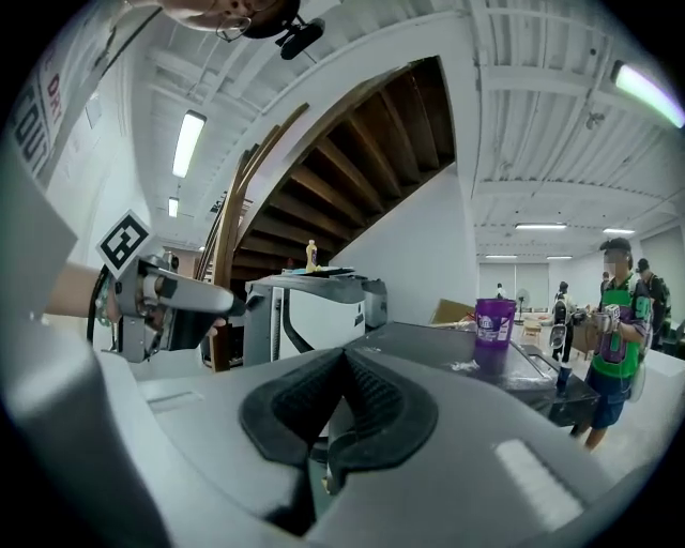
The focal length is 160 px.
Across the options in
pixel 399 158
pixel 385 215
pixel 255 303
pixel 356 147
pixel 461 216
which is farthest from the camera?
pixel 385 215

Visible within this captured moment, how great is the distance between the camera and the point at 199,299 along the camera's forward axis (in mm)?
121

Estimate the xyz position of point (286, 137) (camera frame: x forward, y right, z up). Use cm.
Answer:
(116.3, -53.0, 119.7)

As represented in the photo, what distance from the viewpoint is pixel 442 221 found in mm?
1559

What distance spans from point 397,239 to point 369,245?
34.9 cm

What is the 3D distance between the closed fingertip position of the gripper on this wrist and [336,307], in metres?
0.64

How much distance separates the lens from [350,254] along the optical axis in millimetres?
2086

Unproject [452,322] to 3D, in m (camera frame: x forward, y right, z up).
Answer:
(1.045, 0.797, -0.391)

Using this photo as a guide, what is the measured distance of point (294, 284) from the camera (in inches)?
30.02

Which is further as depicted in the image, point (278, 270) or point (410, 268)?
point (278, 270)

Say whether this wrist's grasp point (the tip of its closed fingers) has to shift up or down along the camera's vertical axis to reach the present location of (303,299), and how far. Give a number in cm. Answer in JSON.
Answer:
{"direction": "down", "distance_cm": 7.9}

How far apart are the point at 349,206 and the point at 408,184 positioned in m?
0.78

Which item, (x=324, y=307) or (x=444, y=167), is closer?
(x=324, y=307)

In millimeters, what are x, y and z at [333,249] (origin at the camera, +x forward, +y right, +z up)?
(2128, -157, 272)

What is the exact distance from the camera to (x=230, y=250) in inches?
51.20

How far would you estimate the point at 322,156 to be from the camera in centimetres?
101.9

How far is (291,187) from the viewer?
1.18m

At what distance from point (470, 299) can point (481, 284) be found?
497.7 centimetres

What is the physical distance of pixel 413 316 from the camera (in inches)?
63.81

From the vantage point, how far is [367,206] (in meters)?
1.74

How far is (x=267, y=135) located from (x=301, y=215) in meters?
0.87

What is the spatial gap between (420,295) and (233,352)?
7.109ft

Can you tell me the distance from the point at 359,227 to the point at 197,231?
5.31 metres

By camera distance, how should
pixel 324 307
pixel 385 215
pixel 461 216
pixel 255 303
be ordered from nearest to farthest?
pixel 324 307
pixel 255 303
pixel 461 216
pixel 385 215

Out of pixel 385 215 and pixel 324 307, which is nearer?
pixel 324 307

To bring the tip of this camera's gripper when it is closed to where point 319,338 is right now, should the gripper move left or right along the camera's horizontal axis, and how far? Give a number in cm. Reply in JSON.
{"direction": "left", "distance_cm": 11.0}

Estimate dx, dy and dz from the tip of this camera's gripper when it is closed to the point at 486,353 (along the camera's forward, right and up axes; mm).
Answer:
(287, 471, -221)
